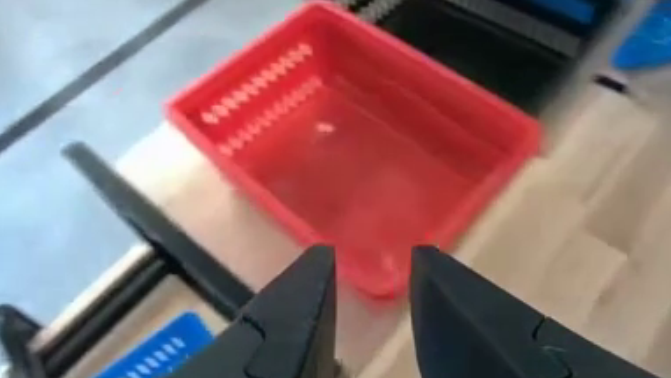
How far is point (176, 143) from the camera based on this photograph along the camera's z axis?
14.10 inches

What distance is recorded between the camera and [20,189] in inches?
64.59

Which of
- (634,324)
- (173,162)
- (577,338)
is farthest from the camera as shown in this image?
(634,324)

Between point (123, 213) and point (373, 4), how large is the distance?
21.4 centimetres

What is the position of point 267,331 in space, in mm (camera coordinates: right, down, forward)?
(-8, 17, 70)

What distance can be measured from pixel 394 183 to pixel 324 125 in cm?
6.0

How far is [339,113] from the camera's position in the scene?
0.349 meters

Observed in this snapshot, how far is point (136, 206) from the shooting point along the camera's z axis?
0.296m

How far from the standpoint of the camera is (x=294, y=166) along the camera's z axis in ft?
1.089

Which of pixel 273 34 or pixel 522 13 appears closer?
pixel 273 34

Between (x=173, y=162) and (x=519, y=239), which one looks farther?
(x=519, y=239)

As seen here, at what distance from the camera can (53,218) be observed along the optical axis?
156.6cm

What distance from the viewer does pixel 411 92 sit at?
305 mm

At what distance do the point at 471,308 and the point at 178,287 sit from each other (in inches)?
16.47

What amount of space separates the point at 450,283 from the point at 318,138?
0.856 ft

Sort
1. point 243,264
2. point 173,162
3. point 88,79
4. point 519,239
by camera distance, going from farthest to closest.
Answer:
point 88,79, point 519,239, point 173,162, point 243,264

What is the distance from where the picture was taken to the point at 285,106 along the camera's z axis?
0.344 metres

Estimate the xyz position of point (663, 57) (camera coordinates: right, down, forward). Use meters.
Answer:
(0.317, -0.128, 0.546)

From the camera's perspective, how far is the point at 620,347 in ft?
1.336

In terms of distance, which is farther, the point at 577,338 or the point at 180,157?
the point at 180,157

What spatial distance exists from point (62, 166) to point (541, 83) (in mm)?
1620

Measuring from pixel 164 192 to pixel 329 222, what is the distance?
0.103 meters

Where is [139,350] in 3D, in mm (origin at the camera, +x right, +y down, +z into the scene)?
(-131, 107, 379)
